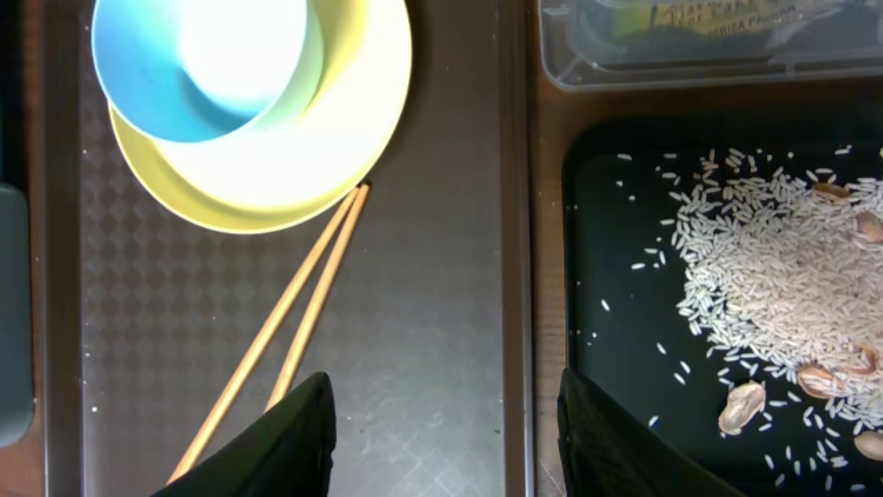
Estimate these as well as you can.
Query: which way to nudge the arm for the black tray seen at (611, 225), left or right
a) right
b) left
Result: a)
Query: Where's the bowl seen at (210, 62) relative to the claw, left or right?
a) right
b) left
Result: b)
Query: How far does the arm still need to advance before the fingertips are even with the bowl seen at (210, 62)?
a) 0.220 m
b) 0.437 m
c) 0.616 m
d) 0.310 m
Result: a)
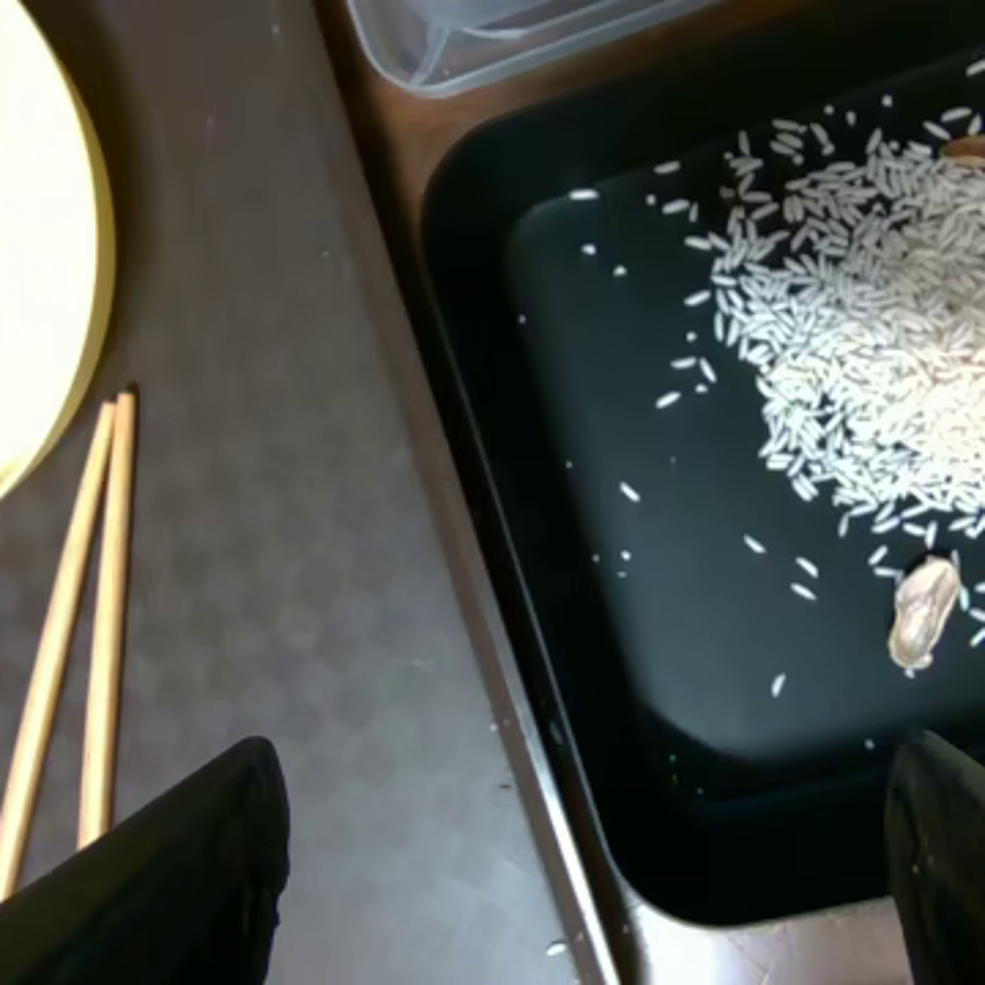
Query: which way to nudge the arm for the black tray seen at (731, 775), left or right
a) left
b) right
Result: b)
Query: How far does the arm still need to advance before the fingertips are even with the black tray?
a) 0.064 m
b) 0.110 m
Result: b)
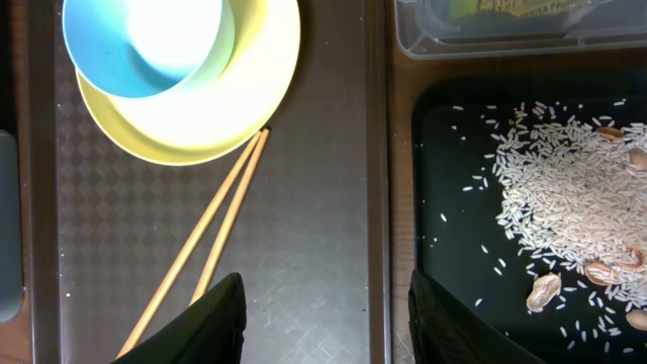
Query: which way to nudge the arm for the bowl seen at (149, 46), left or right
a) right
b) left
Result: b)
Query: How far does the arm still need to advance before the fingertips are even with the bowl seen at (149, 46)?
a) 0.526 m
b) 0.217 m
c) 0.338 m
Result: b)
